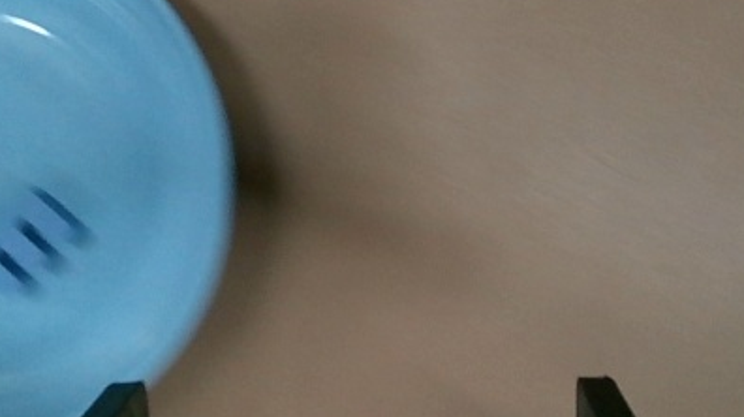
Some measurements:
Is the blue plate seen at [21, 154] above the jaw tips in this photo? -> yes
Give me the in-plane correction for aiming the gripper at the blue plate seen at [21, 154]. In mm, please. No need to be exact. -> left 133, up 36
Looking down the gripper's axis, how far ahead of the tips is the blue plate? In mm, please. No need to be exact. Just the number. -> 112
